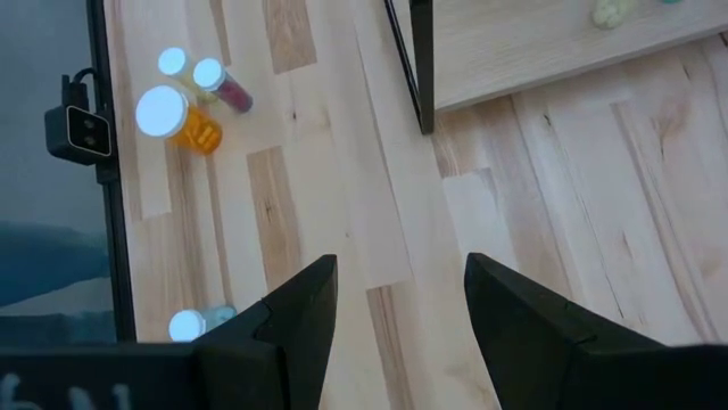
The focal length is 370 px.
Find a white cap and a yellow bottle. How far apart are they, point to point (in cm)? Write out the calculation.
White cap: pixel (163, 101), depth ≈ 31.1 cm
Yellow bottle: pixel (175, 64), depth ≈ 31.9 cm
Difference across the image ≈ 3.6 cm
Depth difference = 31.9 - 31.1 = 0.8 cm
Total distance = √(difference across the image² + depth difference²) = √(3.6² + 0.8²) = 3.7 cm
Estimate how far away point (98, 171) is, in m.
0.382
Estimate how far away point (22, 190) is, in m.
0.411
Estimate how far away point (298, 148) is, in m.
0.355
